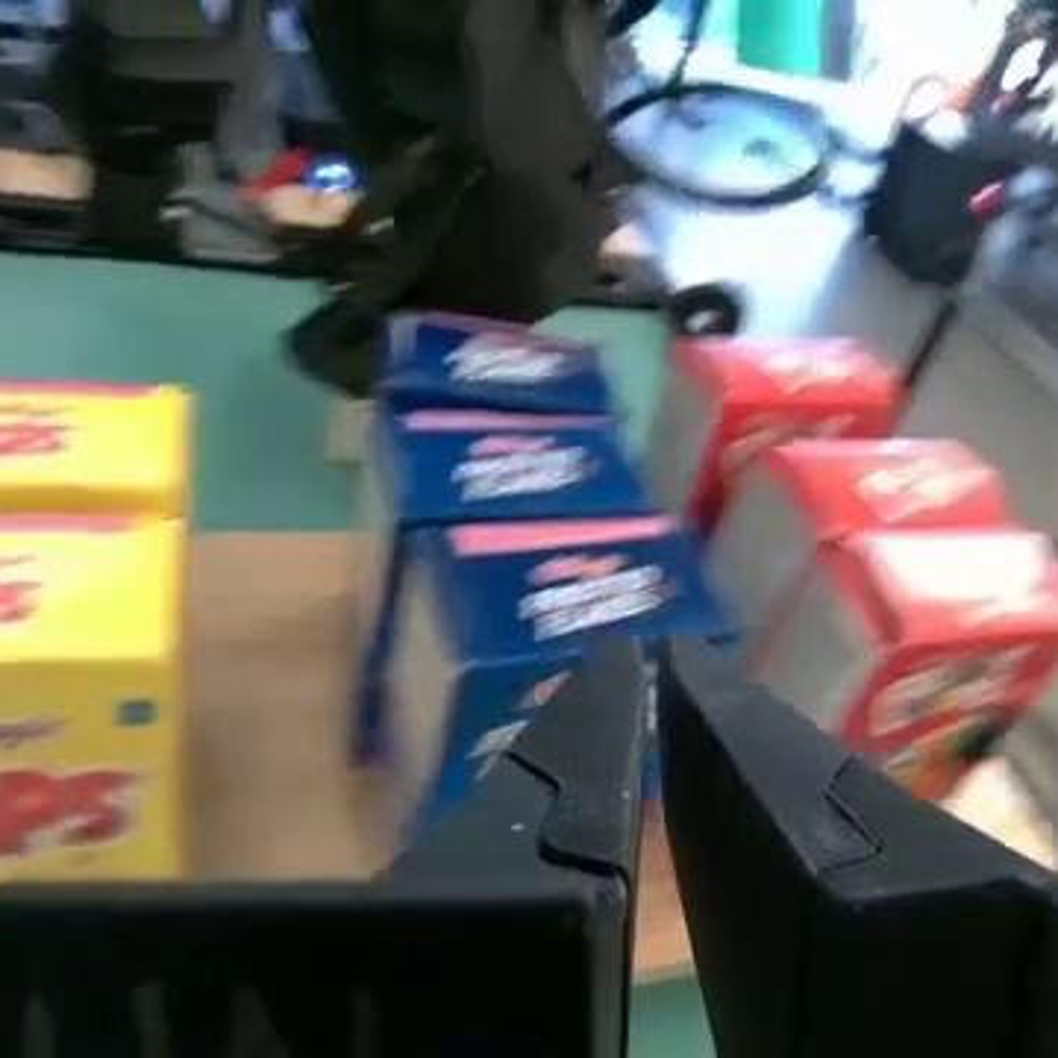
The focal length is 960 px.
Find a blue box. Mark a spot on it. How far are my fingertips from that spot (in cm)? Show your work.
Where the fingertips would meet: at (666, 685), depth ≈ 10.9 cm
Blue box: at (468, 362), depth ≈ 28.0 cm
Forward = object depth - fingertip depth = 28.0 - 10.9 = 17.1 cm
Right of the fingertips ≈ -4.1 cm
Down from the fingertips ≈ -6.5 cm
Straight-line distance = √(forward² + right² + down²) = √(17.1² + (-4.1)² + (-6.5)²) = 18.7 cm
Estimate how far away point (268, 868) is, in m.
0.276
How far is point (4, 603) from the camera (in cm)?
17.2
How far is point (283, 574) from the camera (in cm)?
37.0
